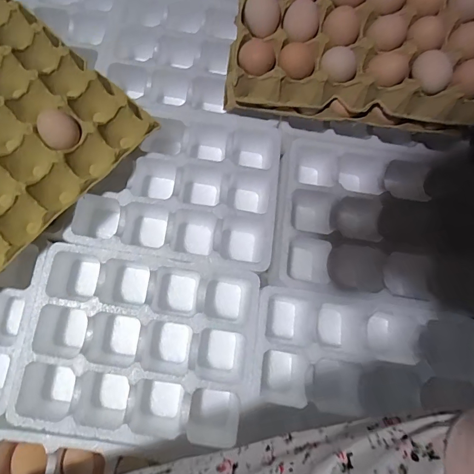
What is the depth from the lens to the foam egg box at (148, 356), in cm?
43.7
